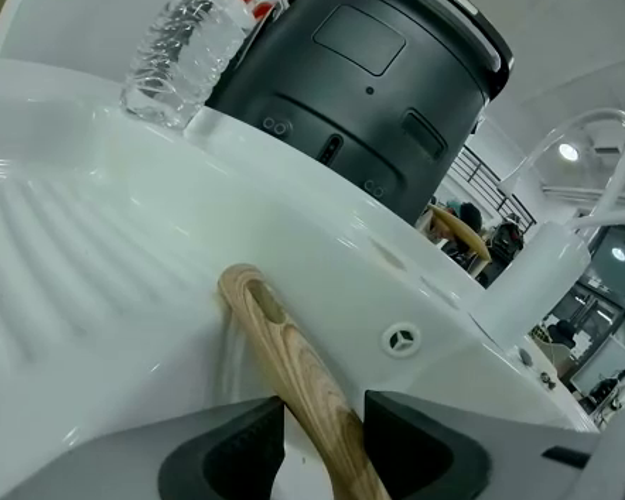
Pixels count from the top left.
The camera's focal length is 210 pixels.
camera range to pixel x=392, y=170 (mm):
453
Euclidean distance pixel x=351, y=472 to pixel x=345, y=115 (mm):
516
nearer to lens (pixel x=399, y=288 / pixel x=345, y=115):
pixel x=399, y=288
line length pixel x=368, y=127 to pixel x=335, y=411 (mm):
487
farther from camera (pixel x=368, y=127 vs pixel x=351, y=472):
pixel x=368, y=127
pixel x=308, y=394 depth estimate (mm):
80
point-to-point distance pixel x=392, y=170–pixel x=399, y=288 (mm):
406
